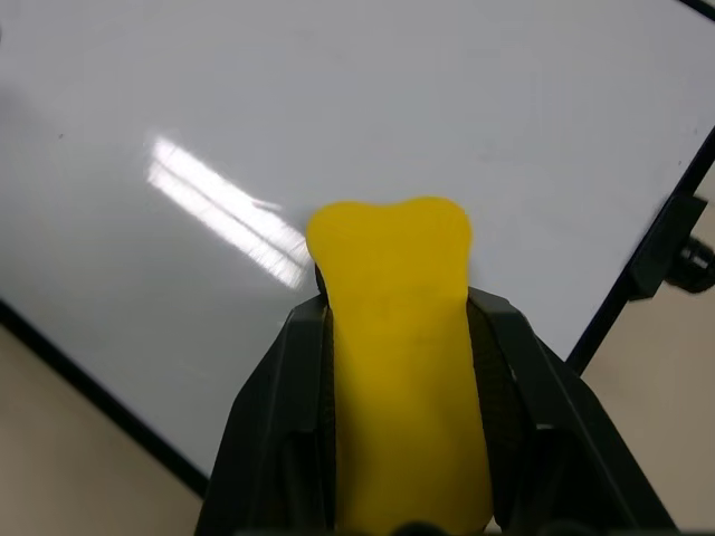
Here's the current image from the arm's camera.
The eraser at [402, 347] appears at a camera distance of 0.087 m.
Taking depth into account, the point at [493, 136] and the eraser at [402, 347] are 0.070 m apart.
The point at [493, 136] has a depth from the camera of 0.123 m.
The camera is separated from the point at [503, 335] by 0.075 m.
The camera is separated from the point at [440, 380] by 0.085 m.
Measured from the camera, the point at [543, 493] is 0.065 m away.
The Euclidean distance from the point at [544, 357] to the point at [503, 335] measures 0.007 m.
